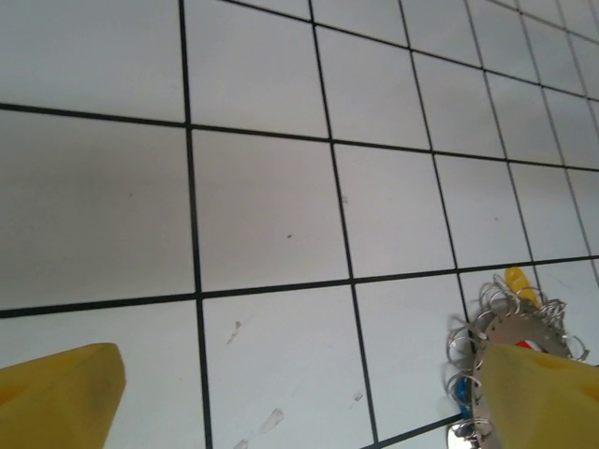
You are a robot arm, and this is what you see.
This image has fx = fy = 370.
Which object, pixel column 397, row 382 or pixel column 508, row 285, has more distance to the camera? Pixel column 508, row 285 is farther.
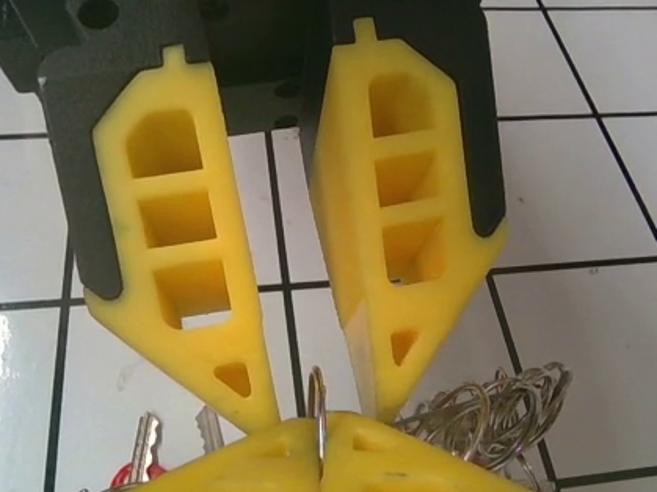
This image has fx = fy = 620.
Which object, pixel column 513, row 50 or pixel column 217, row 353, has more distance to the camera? Pixel column 513, row 50 is farther.
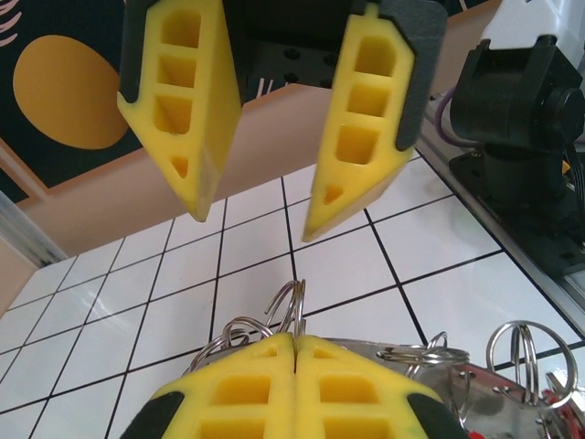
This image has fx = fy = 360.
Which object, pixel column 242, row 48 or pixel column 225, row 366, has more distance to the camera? Pixel column 242, row 48 is farther.
